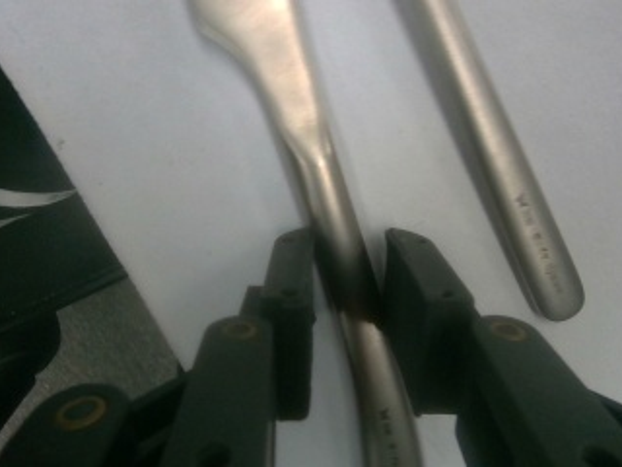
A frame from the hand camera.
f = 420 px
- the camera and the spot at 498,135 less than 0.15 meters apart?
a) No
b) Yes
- b) Yes
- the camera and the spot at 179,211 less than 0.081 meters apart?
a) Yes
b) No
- b) No
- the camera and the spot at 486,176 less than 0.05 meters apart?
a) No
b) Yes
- a) No
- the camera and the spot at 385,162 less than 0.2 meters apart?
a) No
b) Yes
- b) Yes
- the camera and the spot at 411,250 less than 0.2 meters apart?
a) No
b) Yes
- b) Yes
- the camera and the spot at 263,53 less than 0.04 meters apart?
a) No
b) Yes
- a) No
